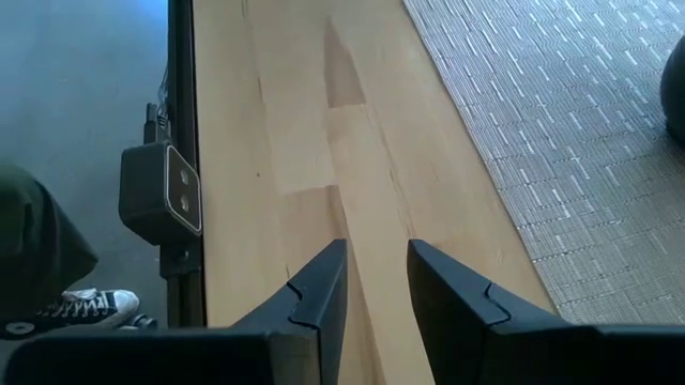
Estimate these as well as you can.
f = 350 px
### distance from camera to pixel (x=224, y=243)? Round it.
23 centimetres

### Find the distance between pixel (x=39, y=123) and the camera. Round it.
132 centimetres

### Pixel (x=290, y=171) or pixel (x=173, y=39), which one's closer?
pixel (x=290, y=171)

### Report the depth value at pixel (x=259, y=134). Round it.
27 centimetres

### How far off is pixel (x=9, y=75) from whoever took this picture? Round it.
141 centimetres

